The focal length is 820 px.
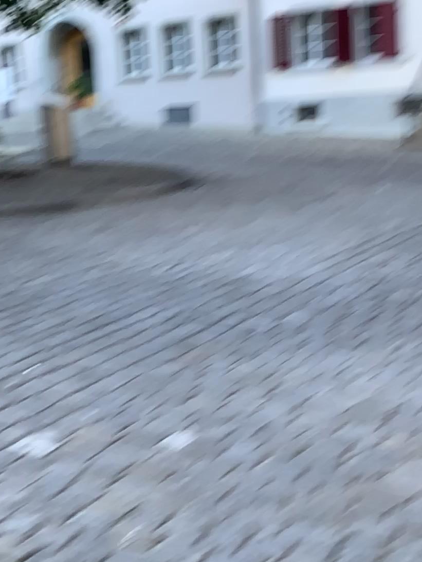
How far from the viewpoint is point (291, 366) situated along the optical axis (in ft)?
12.8

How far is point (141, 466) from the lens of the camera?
287 centimetres

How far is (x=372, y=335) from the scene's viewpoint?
4310 millimetres

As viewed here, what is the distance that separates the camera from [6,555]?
2.34 m

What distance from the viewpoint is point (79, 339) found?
4308 millimetres

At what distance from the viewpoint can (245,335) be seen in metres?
4.36

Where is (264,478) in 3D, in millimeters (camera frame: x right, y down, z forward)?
(174, 647, 2801)

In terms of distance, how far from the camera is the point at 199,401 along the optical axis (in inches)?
136

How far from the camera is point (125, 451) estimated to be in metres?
2.99

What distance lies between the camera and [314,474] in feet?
9.31
